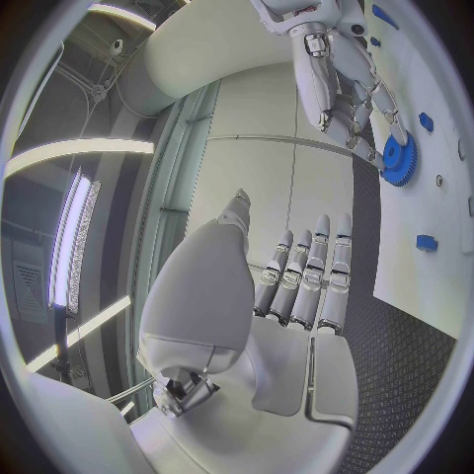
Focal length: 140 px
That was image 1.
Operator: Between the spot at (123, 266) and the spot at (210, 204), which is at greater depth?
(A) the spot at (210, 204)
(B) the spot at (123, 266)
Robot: B
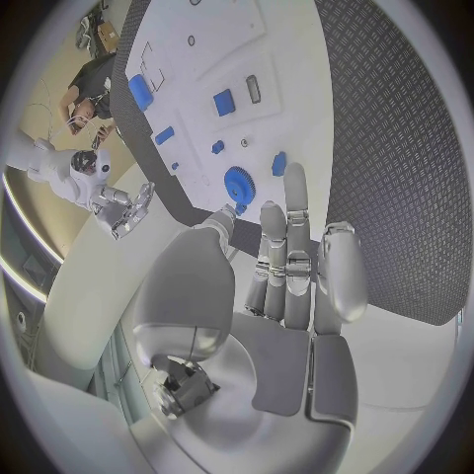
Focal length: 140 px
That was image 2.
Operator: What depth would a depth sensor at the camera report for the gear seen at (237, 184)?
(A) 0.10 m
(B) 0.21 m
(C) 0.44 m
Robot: B
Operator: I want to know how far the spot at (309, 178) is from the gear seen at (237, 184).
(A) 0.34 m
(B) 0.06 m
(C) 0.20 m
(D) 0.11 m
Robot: D
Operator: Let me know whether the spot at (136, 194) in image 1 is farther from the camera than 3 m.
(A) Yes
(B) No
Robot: B
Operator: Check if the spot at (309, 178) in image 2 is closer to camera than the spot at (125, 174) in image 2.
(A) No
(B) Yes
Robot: B
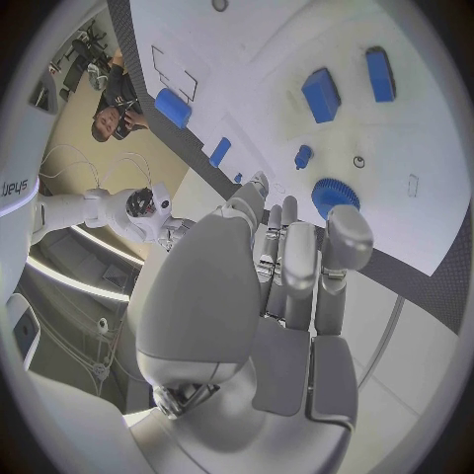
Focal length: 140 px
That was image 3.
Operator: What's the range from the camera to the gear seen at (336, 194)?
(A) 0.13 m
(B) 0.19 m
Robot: A
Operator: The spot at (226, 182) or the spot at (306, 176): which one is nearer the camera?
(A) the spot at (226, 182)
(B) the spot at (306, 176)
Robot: B
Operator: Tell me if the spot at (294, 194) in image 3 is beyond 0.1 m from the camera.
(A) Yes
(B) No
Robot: A
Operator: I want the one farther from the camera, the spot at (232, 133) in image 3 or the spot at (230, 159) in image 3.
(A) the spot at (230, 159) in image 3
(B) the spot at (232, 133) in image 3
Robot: A
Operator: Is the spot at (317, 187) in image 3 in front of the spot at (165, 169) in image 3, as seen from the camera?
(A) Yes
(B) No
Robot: A
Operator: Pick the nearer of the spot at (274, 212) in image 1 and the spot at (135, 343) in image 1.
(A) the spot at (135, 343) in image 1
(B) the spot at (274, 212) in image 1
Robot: B
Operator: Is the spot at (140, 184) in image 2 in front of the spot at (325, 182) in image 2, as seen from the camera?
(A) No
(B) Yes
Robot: A
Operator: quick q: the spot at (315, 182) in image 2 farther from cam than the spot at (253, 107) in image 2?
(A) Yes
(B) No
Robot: A
